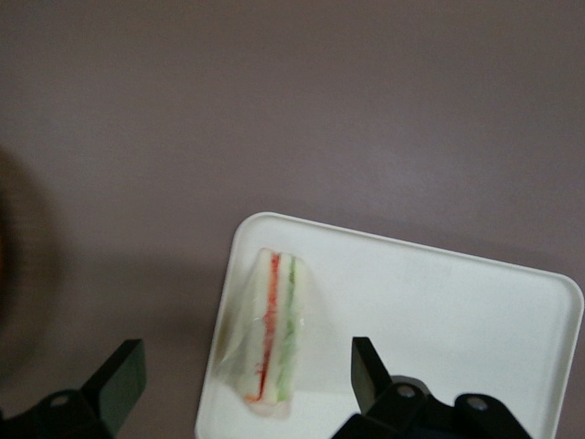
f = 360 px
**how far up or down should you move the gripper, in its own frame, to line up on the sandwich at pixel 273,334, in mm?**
Down: 95 millimetres.

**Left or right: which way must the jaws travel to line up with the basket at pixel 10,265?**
Left.

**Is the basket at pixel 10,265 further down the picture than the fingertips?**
Nope.

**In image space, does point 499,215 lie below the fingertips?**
Nope.

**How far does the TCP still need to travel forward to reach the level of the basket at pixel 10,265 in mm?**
Around 206 millimetres.

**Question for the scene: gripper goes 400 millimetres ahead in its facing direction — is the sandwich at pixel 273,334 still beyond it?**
Nope.

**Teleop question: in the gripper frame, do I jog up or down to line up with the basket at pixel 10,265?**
Down.

